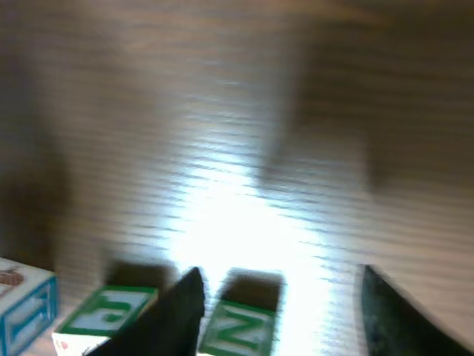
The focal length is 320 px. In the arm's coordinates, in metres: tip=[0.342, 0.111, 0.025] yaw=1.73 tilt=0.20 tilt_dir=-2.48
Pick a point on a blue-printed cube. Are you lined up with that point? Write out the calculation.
Blue-printed cube: pixel (9, 287)
Where the gripper would land: (286, 240)
Offset right in the picture ≈ -0.119 m
Offset up in the picture ≈ -0.024 m
Picture right, in the arm's axes = (cos(yaw), sin(yaw)) = (cos(1.73), sin(1.73)) = (-0.159, 0.987)
Picture up, in the arm's axes = (-sin(yaw), cos(yaw)) = (-0.987, -0.159)
Move = offset right × picture right + offset up × picture up = -0.119 × (-0.159, 0.987) + (-0.024) × (-0.987, -0.159) = (0.043, -0.114) m
Target = tip + move = (0.342, 0.111) + (0.043, -0.114) = (0.385, -0.003) m
Distance to move = √(0.043² + (-0.114)²) = 0.122 m
Lined up (within 0.02 m)? 0.122 ≥ 0.02, so no
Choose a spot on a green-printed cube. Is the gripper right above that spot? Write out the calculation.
Green-printed cube: pixel (239, 330)
Where the gripper would land: (286, 240)
Offset right in the picture ≈ -0.017 m
Offset up in the picture ≈ -0.036 m
Picture right, in the arm's axes = (cos(yaw), sin(yaw)) = (cos(1.73), sin(1.73)) = (-0.159, 0.987)
Picture up, in the arm's axes = (-sin(yaw), cos(yaw)) = (-0.987, -0.159)
Move = offset right × picture right + offset up × picture up = -0.017 × (-0.159, 0.987) + (-0.036) × (-0.987, -0.159) = (0.038, -0.011) m
Target = tip + move = (0.342, 0.111) + (0.038, -0.011) = (0.380, 0.100) m
Distance to move = √(0.038² + (-0.011)²) = 0.040 m
Lined up (within 0.02 m)? 0.040 ≥ 0.02, so no
